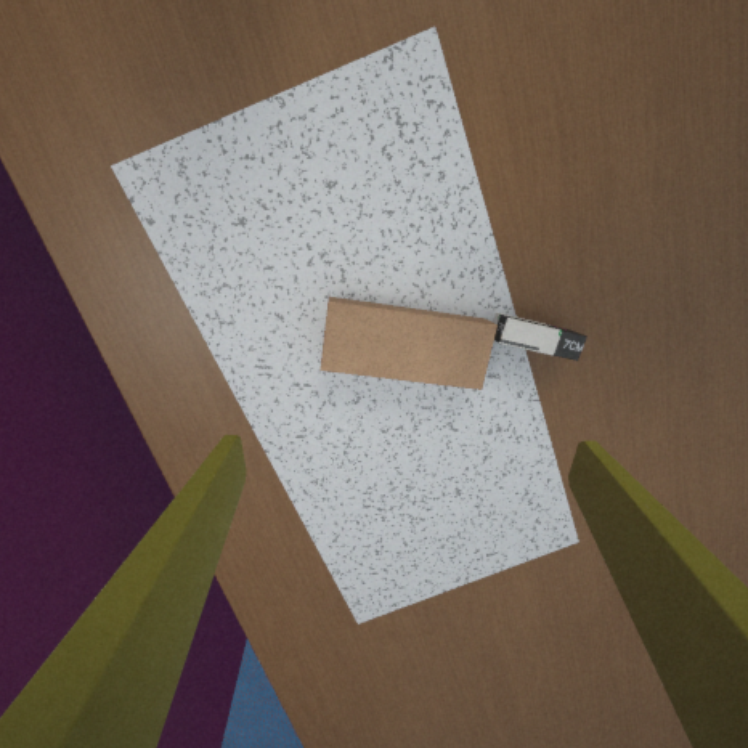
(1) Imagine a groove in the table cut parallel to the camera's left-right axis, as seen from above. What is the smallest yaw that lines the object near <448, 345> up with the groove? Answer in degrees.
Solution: 8°
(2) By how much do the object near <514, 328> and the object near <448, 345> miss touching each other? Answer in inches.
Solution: 0.2 in
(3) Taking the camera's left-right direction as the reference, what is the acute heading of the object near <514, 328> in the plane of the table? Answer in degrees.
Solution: 13°
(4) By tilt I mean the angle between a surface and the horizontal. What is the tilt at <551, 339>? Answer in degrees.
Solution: 1°
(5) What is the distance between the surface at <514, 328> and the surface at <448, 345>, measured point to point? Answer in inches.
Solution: 2.1 in
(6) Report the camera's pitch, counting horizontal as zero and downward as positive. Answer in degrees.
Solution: 73°
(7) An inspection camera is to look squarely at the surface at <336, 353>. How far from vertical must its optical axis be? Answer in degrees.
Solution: 0°
